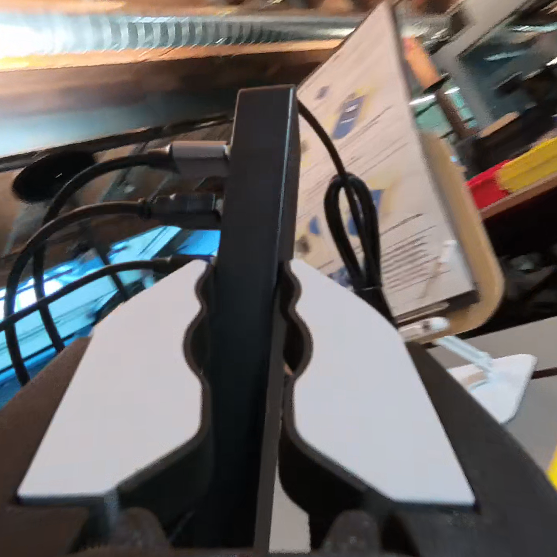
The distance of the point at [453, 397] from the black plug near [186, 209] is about 11 cm.
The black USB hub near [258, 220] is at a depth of 13 cm.
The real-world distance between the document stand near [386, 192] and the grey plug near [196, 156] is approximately 41 cm.
